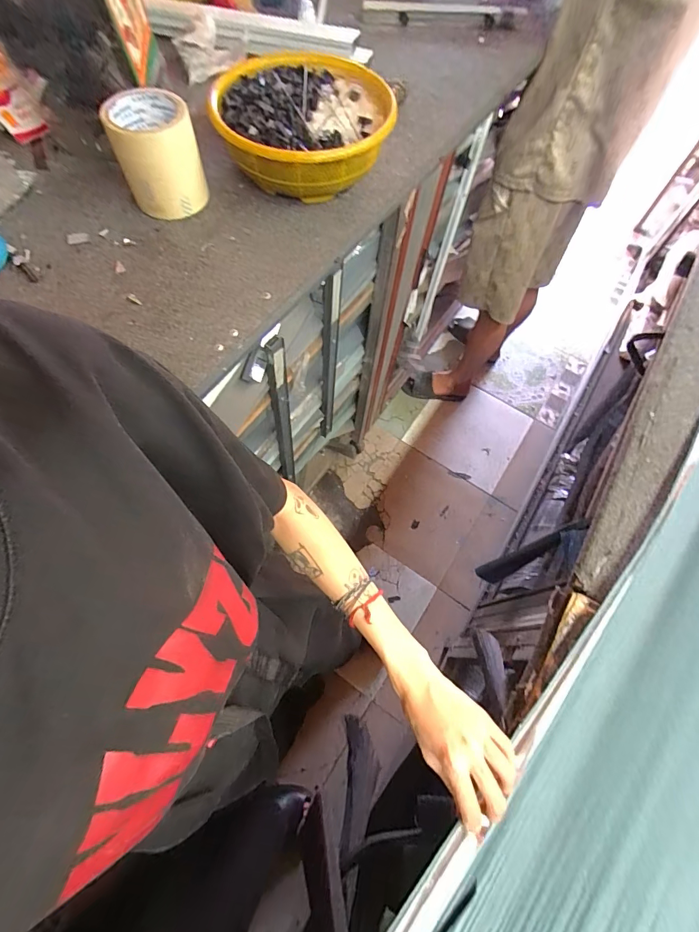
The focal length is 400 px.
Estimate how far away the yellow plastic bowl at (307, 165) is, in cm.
52.8
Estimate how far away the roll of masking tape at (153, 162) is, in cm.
48.5
